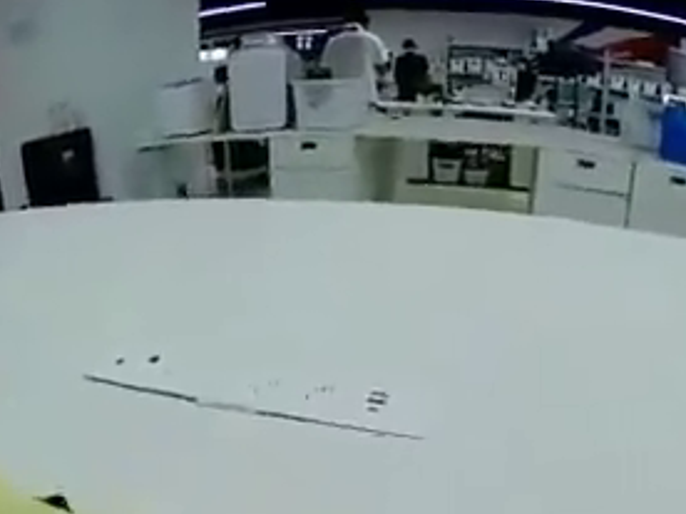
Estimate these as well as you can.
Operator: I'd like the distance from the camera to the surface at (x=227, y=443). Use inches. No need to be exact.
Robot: 13 in
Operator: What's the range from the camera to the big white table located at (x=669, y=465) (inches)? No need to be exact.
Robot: 11 in
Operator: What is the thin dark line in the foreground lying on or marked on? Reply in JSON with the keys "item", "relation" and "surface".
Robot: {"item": "thin dark line", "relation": "on", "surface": "white surface"}
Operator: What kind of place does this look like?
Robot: It looks like an indoor workspace or lab, with white counters, cabinets and cluttered shelves in the background.
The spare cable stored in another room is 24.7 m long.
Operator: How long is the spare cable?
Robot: 24.7 m
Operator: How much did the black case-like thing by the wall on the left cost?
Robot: Can't tell from the photo.
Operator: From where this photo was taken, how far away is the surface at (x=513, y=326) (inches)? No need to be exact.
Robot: 18 in
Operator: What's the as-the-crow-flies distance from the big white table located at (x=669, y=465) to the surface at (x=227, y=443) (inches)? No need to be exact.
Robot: 12 in
